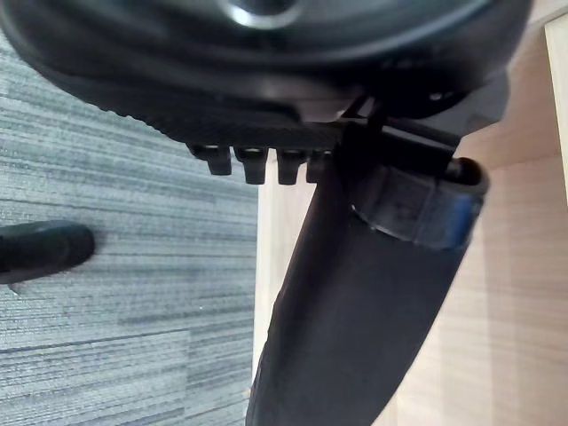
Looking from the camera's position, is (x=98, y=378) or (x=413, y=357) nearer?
(x=413, y=357)

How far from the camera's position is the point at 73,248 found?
1.190ft

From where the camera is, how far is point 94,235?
38.9 cm

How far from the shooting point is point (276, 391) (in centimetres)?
6.0

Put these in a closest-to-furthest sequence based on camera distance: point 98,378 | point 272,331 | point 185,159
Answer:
point 272,331
point 98,378
point 185,159

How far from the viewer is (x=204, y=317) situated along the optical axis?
18.35 inches

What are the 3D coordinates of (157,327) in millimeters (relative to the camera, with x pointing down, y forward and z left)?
(160, 423, 217)

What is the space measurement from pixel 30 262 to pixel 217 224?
0.254 meters

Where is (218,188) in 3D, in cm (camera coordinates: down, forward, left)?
(-7.2, 50.6, 14.4)

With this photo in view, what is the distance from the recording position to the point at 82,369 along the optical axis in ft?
1.195

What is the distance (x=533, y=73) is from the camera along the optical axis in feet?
0.702

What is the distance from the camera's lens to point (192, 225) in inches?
18.49

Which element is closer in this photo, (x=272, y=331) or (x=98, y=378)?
(x=272, y=331)

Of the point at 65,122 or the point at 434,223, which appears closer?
the point at 434,223

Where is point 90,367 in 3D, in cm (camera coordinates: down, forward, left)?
(19.8, 37.0, 28.5)

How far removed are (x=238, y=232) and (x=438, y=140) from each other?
0.490 metres

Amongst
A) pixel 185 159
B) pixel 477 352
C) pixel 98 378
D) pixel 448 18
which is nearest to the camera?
pixel 448 18

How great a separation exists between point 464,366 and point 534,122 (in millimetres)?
247

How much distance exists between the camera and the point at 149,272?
1.389 ft

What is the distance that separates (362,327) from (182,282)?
456 millimetres

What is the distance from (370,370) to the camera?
5.2 cm

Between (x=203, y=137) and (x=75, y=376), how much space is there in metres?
0.460

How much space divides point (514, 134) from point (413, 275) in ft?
0.915
